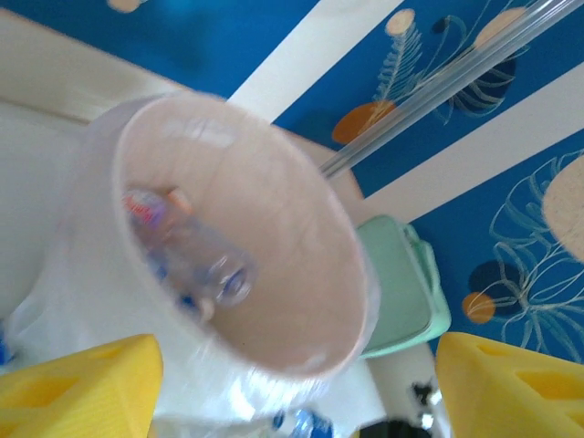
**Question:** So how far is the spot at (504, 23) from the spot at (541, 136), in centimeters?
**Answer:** Around 23.8 centimetres.

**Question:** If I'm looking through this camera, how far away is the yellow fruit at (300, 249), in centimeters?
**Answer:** I don't see the yellow fruit anywhere in the frame.

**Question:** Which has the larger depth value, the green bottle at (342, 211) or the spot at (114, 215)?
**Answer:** No green bottle in view, so I can't say.

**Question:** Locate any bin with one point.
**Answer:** (301, 182)

